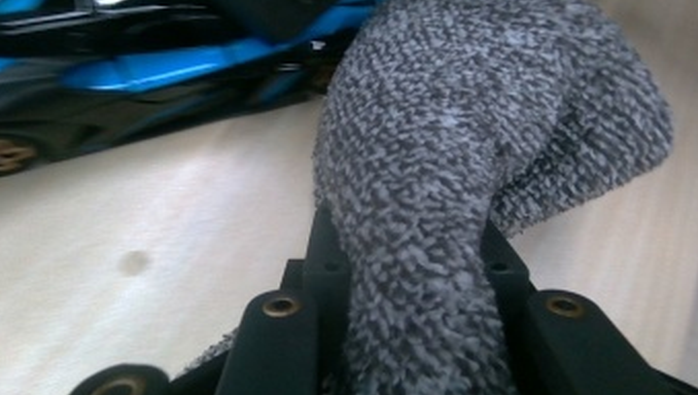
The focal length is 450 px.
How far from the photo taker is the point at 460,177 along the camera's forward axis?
7.5cm

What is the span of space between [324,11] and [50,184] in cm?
8.3

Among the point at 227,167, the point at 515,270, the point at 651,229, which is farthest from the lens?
the point at 651,229

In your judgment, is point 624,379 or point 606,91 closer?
point 624,379

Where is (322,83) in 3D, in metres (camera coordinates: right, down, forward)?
(-0.008, -0.034, 0.134)

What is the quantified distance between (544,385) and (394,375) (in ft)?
0.069

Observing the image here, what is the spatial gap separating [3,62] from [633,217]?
18.5 cm

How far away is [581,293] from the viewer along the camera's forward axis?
0.140m

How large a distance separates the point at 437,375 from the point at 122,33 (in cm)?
9.8

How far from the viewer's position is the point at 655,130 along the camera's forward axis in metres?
0.078

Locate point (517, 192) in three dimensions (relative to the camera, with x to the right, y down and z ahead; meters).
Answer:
(0.035, -0.001, 0.093)

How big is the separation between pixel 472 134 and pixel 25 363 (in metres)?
0.112

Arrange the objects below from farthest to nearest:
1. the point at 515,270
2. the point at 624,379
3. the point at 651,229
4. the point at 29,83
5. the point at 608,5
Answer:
the point at 608,5
the point at 651,229
the point at 29,83
the point at 515,270
the point at 624,379

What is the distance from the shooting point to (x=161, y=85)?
0.107 meters

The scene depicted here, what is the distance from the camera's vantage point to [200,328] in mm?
114

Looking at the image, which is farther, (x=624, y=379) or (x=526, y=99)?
(x=526, y=99)

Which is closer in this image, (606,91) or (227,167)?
(606,91)

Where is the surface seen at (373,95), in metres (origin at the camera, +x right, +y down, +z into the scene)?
(0.005, -0.019, 0.085)

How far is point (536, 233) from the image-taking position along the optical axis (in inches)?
5.61

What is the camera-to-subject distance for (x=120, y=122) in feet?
0.370

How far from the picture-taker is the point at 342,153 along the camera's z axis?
0.085 metres

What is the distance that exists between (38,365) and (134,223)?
39mm

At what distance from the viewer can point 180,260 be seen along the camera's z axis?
0.118 metres
